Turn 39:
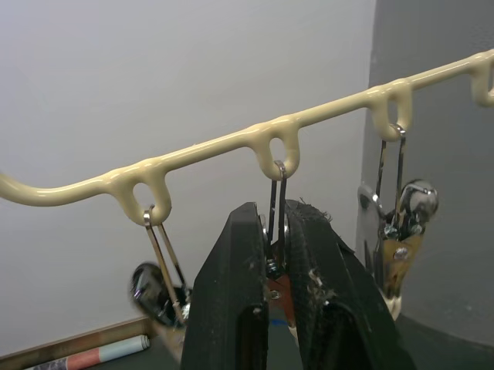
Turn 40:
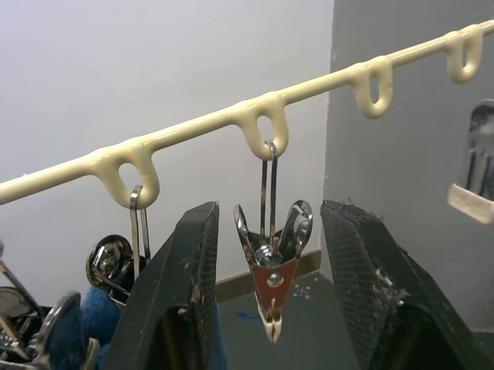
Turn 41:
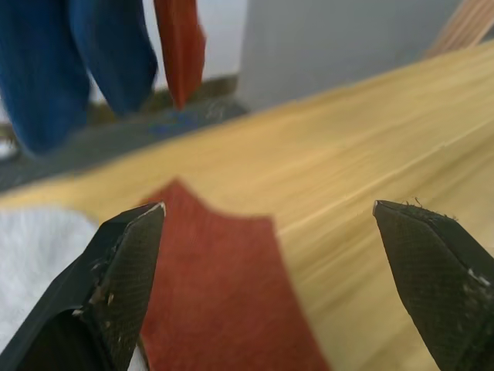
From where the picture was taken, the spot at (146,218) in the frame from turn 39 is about 10.7 centimeters away.
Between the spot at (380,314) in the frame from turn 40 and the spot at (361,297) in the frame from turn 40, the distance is 0.9 centimeters.
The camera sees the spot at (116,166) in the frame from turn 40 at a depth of 10.8 centimeters.
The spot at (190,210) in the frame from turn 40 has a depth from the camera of 9.3 centimeters.
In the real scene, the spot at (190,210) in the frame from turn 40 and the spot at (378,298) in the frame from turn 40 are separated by 5.6 centimeters, point to point.
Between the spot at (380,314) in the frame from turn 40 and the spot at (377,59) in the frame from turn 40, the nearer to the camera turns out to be the spot at (380,314) in the frame from turn 40.
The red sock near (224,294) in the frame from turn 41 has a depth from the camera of 15.5 centimeters.
